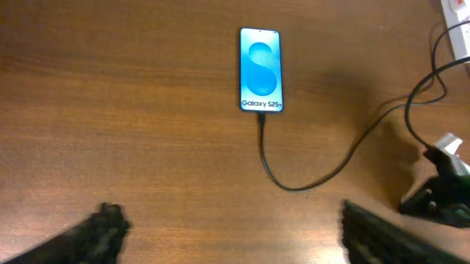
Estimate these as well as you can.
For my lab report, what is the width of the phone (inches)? 2.9
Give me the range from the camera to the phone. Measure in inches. 17.0
